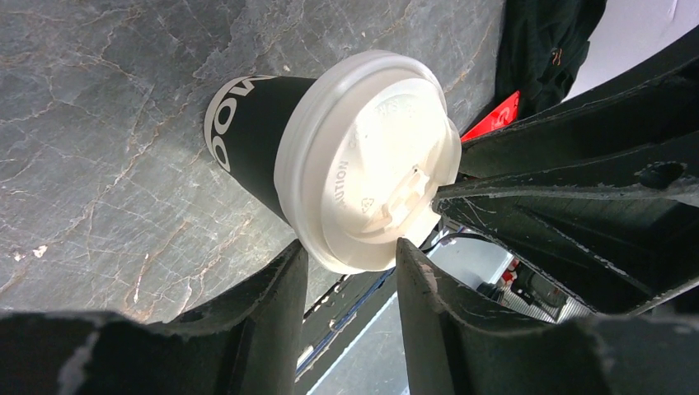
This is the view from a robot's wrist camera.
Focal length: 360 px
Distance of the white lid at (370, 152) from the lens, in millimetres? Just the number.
122
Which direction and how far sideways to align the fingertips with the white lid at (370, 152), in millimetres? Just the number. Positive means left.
-7
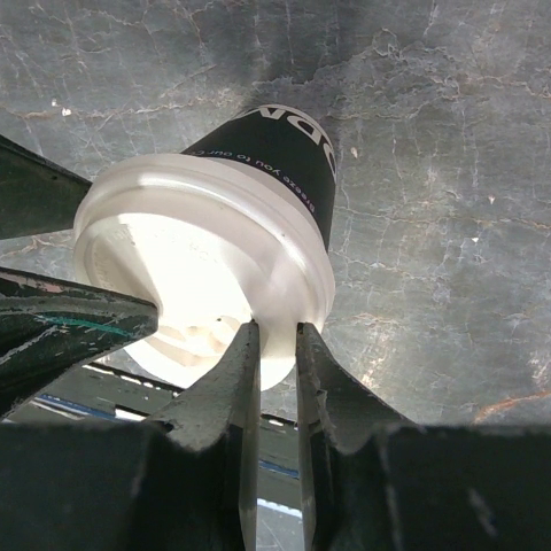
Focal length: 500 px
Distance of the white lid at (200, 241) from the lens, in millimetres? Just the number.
135
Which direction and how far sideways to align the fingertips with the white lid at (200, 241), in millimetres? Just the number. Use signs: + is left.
+21
